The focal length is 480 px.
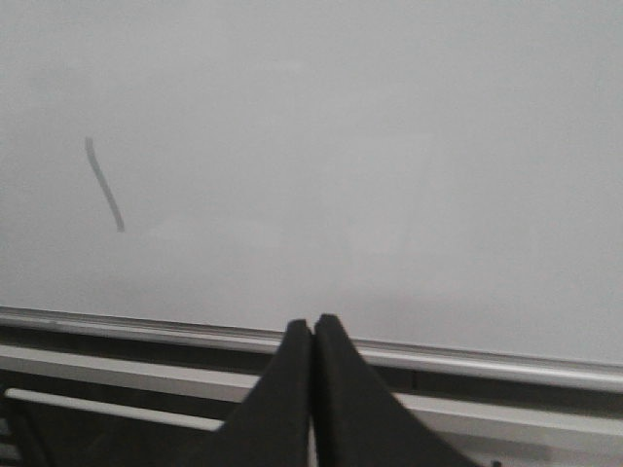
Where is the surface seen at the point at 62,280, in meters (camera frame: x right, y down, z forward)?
(-0.214, 0.049, 0.407)

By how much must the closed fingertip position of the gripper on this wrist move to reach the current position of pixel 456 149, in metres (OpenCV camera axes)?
(0.078, -0.073, 0.151)

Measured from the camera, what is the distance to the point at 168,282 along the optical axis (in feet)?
1.224

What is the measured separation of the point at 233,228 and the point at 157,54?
12.1 centimetres

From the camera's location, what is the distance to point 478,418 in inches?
13.09

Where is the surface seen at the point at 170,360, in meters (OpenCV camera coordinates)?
(-0.126, 0.120, 0.418)

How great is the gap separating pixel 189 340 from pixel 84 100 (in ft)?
0.642

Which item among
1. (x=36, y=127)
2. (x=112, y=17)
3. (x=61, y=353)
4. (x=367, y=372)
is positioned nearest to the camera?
(x=367, y=372)

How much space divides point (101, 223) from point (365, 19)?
0.806 ft

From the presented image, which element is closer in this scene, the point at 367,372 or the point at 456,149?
the point at 367,372

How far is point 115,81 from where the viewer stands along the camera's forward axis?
0.313 meters

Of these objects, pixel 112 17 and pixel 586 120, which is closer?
pixel 586 120

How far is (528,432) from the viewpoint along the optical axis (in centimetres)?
32.7

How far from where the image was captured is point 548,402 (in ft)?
1.074

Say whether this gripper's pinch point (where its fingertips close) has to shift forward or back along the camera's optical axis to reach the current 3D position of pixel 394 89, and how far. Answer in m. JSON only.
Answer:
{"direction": "forward", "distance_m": 0.148}

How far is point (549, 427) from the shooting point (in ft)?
1.052

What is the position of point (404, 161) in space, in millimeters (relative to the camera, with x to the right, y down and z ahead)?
(52, -36, 280)

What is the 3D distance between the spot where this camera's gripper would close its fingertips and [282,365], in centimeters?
2.9

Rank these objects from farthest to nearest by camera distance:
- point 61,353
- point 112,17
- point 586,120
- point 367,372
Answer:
point 61,353 > point 112,17 > point 586,120 > point 367,372

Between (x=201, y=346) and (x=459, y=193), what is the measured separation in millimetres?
242

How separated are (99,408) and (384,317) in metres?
0.315

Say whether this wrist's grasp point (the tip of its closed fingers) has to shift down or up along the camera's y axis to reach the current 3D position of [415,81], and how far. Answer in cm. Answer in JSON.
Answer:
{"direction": "up", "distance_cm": 10.9}

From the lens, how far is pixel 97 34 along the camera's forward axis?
0.998 ft

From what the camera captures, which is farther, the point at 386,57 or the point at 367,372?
the point at 386,57

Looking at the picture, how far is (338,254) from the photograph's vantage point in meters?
0.318

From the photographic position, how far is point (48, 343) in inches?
18.04
